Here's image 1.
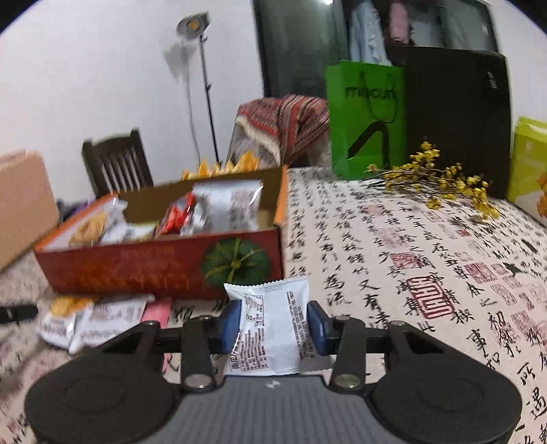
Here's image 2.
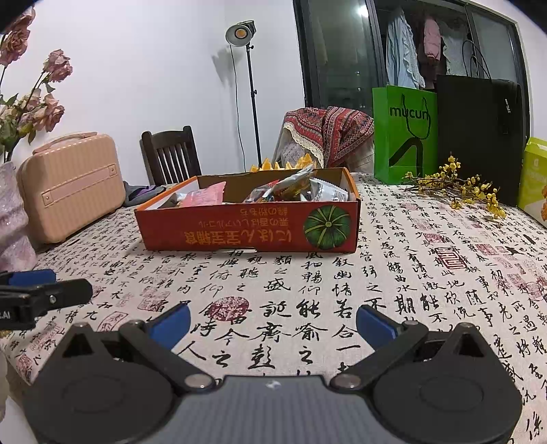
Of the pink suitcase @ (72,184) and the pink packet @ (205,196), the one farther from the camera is the pink suitcase.
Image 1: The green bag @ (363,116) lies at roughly 0.469 meters from the camera.
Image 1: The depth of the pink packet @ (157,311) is 0.213 meters.
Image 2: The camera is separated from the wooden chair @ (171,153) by 1.118 meters.
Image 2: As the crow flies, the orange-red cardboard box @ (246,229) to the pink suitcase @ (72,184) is 0.516 meters.
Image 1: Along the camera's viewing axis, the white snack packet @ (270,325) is 0.127 meters out.
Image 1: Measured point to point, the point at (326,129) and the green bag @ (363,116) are 0.646 meters apart.
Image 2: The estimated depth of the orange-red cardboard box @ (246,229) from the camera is 0.330 meters.
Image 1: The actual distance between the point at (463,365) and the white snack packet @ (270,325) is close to 0.094 meters.
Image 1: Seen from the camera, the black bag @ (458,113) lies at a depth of 0.372 meters.
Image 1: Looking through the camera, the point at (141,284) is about 0.227 meters away.
